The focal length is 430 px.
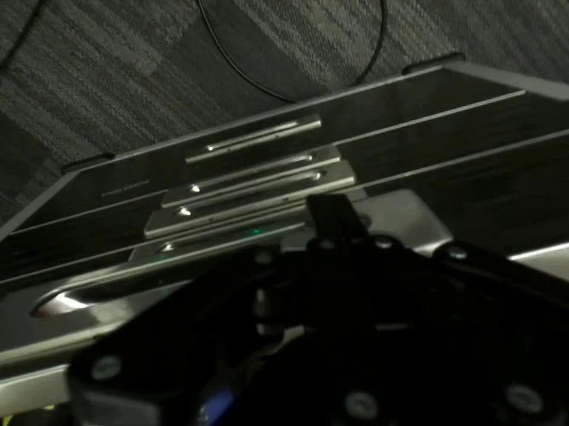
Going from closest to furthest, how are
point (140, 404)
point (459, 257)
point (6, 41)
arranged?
1. point (140, 404)
2. point (459, 257)
3. point (6, 41)

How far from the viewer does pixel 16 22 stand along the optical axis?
1.141m

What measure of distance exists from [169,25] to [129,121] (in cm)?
29.2

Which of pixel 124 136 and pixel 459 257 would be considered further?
pixel 124 136

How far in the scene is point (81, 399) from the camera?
0.241 ft

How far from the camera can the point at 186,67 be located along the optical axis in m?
1.209

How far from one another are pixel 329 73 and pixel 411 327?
3.977ft

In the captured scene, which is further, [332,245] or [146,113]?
[146,113]

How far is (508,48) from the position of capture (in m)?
1.219

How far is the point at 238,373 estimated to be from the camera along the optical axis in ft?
0.366

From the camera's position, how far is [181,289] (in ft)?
0.346

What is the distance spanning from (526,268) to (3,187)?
1506mm

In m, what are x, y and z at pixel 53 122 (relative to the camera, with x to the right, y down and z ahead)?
(-0.672, -0.264, 1.242)

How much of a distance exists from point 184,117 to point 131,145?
0.606 feet

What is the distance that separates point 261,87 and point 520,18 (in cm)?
71.5

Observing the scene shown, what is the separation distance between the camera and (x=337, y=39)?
119.5 centimetres

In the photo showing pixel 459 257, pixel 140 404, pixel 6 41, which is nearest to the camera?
pixel 140 404

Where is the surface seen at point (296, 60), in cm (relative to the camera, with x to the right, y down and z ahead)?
(3.1, -42.6, 121.3)

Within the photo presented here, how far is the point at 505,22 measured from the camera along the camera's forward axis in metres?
1.197

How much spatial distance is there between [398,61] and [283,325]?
1.227 meters

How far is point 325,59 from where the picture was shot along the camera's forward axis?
121.4 cm

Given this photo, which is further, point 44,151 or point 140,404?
point 44,151

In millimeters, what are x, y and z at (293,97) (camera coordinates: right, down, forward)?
(24, -332, 1250)
